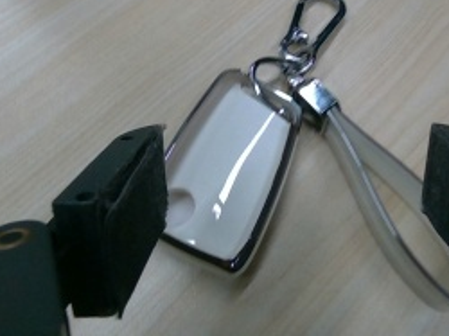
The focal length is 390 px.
Of the carabiner clip near (295, 38) and the white key fob, the more remote from the camera is the carabiner clip.
A grasp on the white key fob requires a jaw opening of about four centimetres.
The true length of the white key fob, not its pixel size, is six centimetres.
